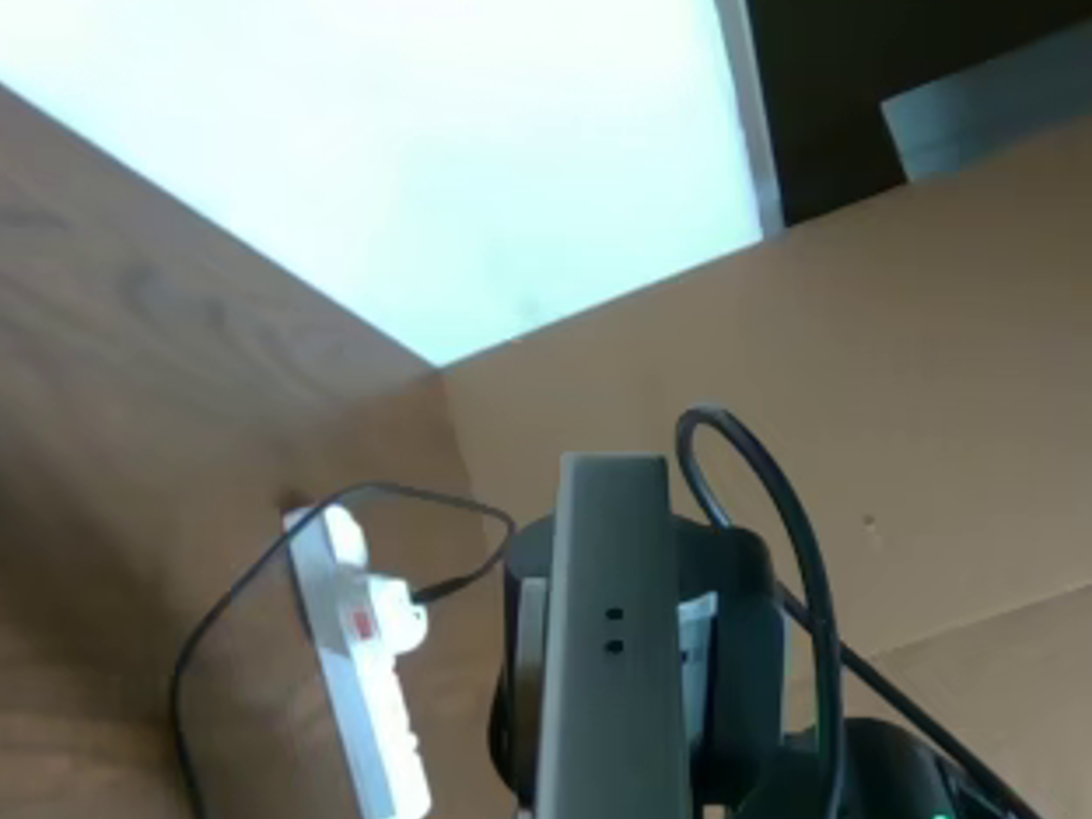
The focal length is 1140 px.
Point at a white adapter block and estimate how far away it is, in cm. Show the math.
Position in the image: (369, 624)
Endpoints: (335, 510), (422, 813)
Size in the image = √((422 - 335)² + (813 - 510)²) = 315 px
Real size ≈ 20.0 cm
Depth = focal length × real size / size in the image = 1140 × 20.0 / 315 = 72.4 cm
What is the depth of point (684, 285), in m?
1.097
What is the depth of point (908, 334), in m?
1.034
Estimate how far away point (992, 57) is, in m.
1.244
